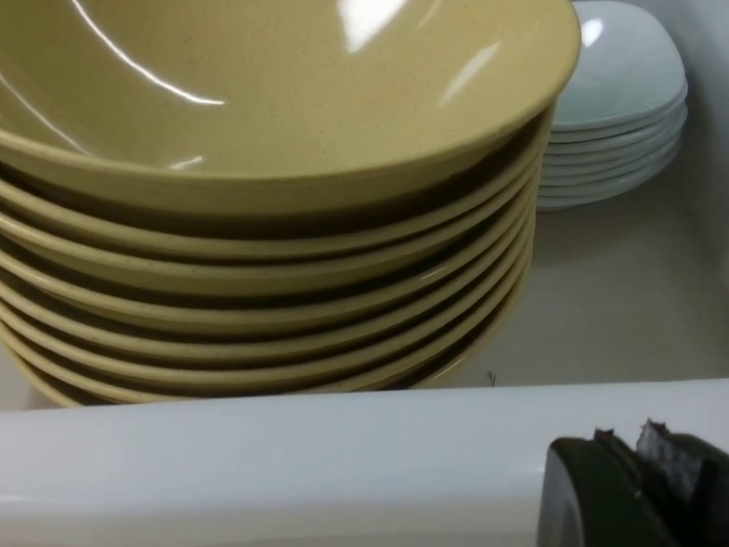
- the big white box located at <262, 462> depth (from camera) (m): 0.185
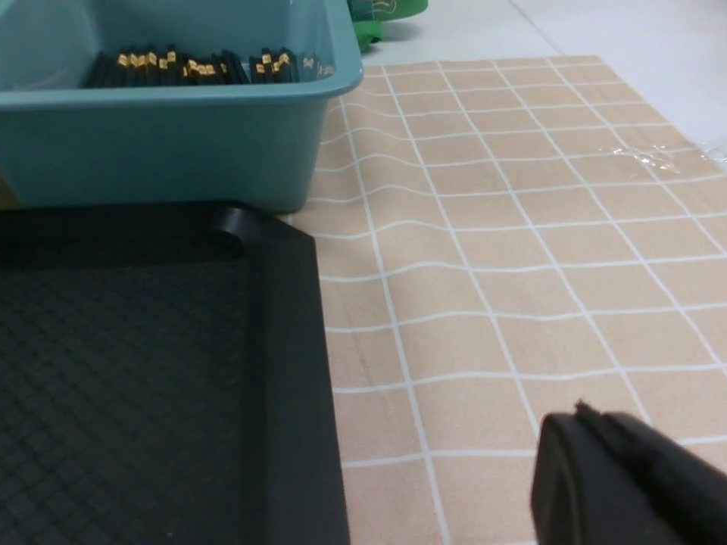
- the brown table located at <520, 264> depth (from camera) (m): 0.382
